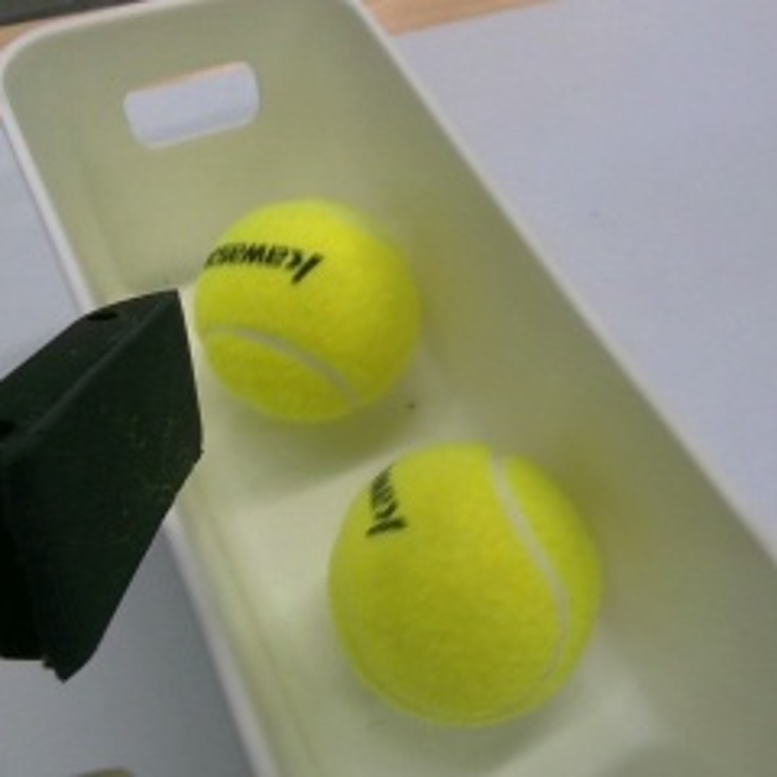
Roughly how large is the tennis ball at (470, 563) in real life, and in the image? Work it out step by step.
Actual span ≈ 6.3 cm
Endpoints: (421, 713), (506, 458)
Apparent span = √((506 - 421)² + (713 - 458)²) = 269 px
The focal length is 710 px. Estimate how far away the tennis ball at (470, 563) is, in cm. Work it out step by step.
Distance from the camera = focal length · actual span / apparent span = 710 · 6.3 / 269 = 16.6 cm
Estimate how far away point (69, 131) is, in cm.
20.3
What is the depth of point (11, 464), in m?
0.061
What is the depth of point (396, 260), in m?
0.212
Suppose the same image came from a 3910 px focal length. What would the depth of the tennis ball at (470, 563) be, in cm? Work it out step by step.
Distance from the camera = focal length · actual span / apparent span = 3910 · 6.3 / 269 = 91.6 cm
